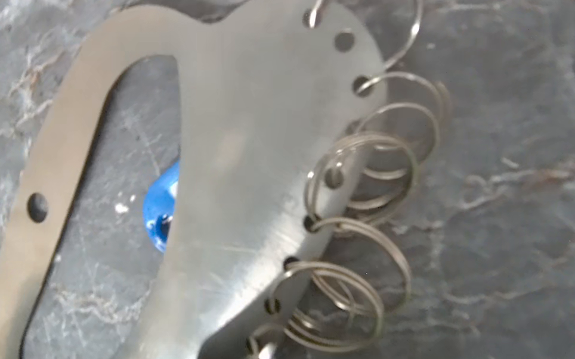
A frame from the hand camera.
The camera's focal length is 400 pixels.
Is the point at x=361, y=231 less than 15 centimetres away from where the picture was taken? Answer: yes
Is the point at x=31, y=178 less than 21 centimetres away from where the picture was taken? Answer: yes
Is the point at x=509, y=298 less than 6 centimetres away from where the picture was taken? Answer: no
